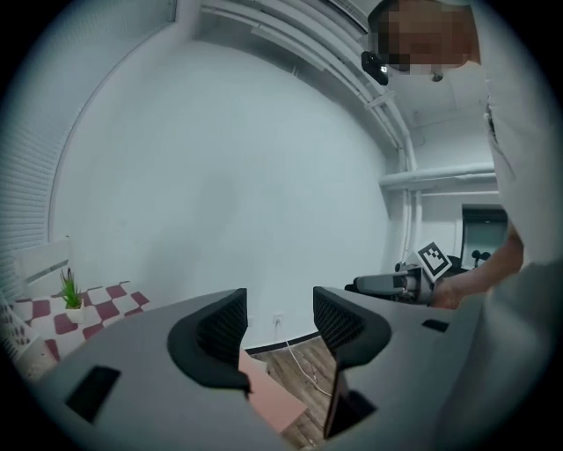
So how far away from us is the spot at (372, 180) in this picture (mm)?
1449 mm.
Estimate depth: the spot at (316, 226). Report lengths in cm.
103.9 cm.
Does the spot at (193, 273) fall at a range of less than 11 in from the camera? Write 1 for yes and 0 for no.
0
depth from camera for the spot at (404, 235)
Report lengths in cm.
139.2 cm.
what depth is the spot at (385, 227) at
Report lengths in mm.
1673 mm.
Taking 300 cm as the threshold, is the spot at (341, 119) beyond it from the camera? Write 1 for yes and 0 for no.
0
